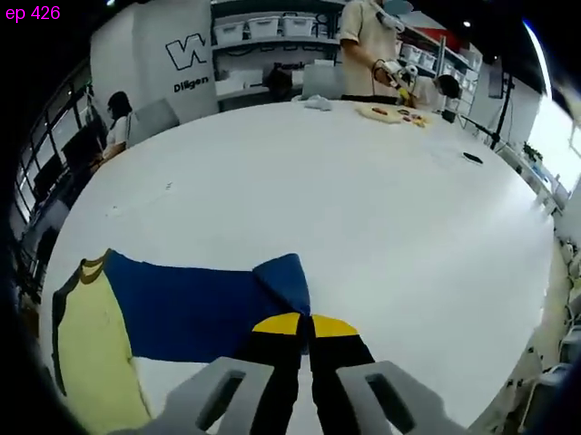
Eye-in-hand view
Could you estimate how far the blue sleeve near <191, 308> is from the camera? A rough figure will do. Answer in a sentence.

Seen from the camera, the blue sleeve near <191, 308> lies at a depth of 18 centimetres.

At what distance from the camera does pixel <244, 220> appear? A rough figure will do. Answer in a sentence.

Pixel <244, 220> is at a depth of 28 centimetres.

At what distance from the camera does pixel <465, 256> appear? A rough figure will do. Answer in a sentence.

From where the picture was taken, pixel <465, 256> is about 23 centimetres away.

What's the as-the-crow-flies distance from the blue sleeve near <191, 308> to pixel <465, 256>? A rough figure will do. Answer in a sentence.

Measured point to point, the blue sleeve near <191, 308> and pixel <465, 256> are 41 centimetres apart.

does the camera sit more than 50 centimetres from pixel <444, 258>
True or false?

False.

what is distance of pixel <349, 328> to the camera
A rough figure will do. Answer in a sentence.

Pixel <349, 328> sits 9 centimetres from the camera.

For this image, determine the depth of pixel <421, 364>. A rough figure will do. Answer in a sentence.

From where the picture was taken, pixel <421, 364> is about 14 centimetres away.

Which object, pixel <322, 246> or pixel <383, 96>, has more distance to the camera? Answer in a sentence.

Of pixel <322, 246> and pixel <383, 96>, the one with the larger depth is pixel <383, 96>.

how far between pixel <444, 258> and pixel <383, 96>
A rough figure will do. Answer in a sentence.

The distance from pixel <444, 258> to pixel <383, 96> is 102 centimetres.

